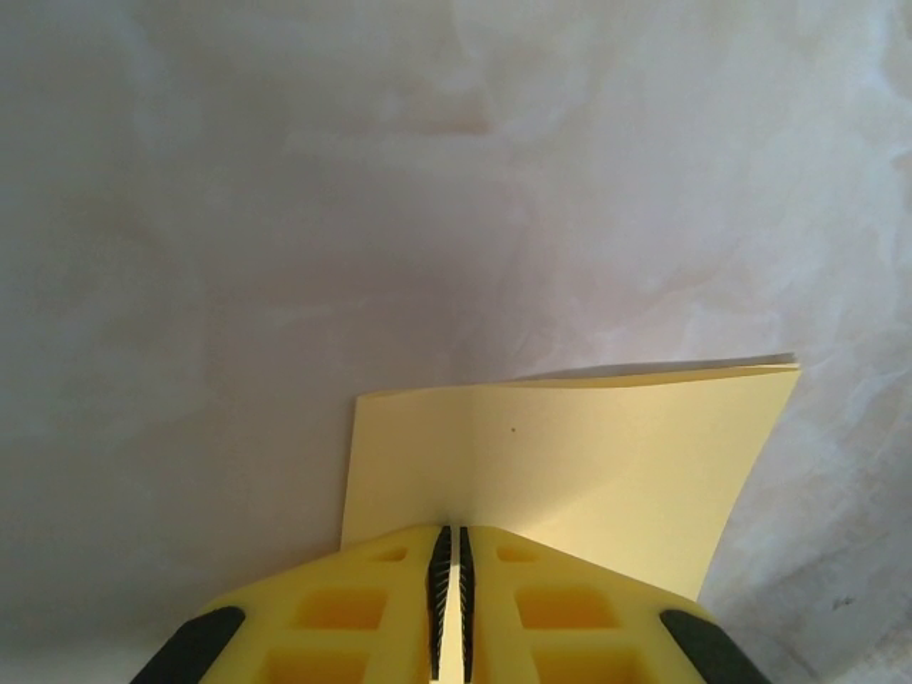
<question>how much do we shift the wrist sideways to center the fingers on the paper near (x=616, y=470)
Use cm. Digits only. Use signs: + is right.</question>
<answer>3.0</answer>
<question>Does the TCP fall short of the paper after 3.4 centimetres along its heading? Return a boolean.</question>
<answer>false</answer>
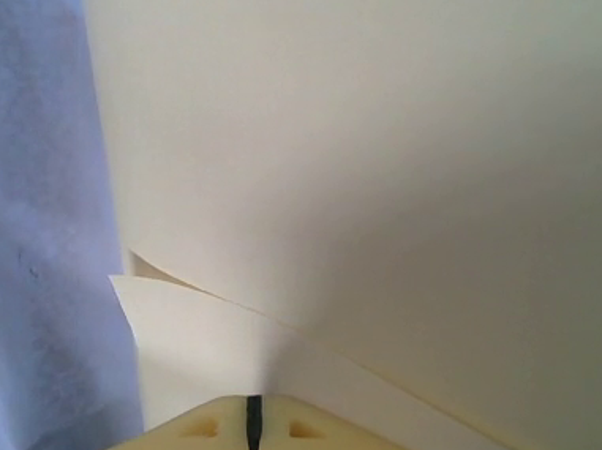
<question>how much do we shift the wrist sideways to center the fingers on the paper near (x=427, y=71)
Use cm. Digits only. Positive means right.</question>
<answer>1.8</answer>
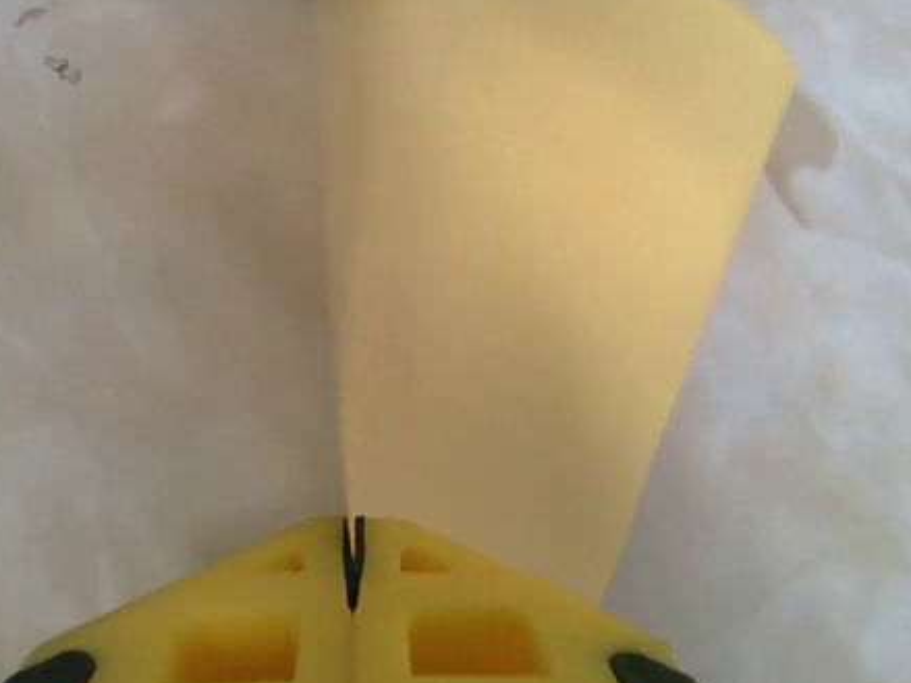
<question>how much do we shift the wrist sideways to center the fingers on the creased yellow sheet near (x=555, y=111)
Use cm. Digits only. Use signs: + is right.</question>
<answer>3.6</answer>
